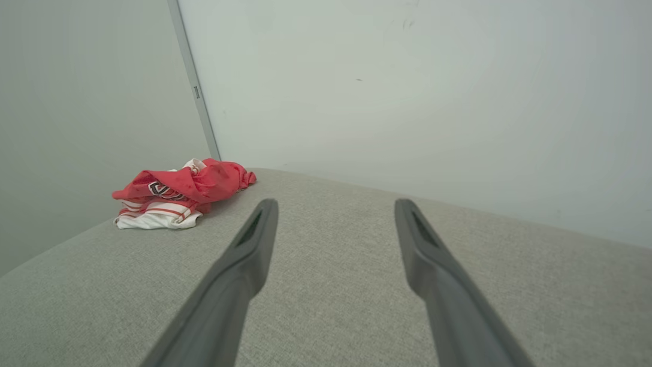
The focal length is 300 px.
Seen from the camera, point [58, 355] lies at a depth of 26 centimeters.
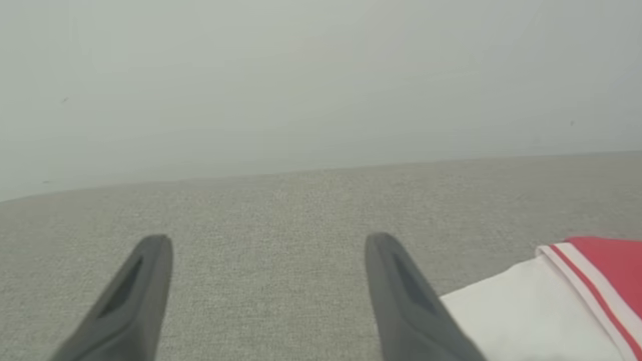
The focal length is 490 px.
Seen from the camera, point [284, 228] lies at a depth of 37 centimeters.
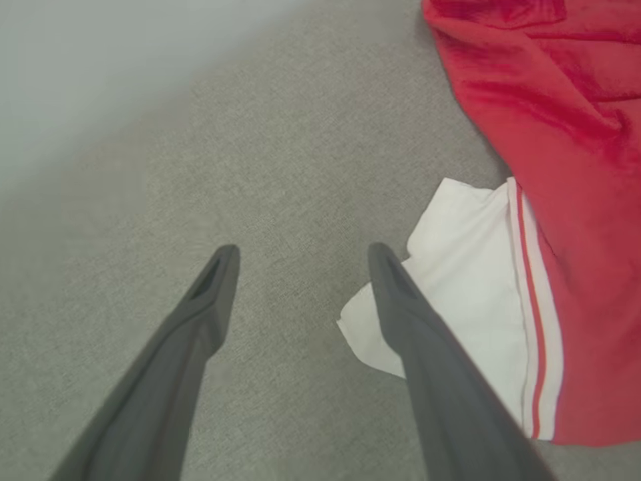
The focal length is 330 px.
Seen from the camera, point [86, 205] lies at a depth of 28 centimeters.
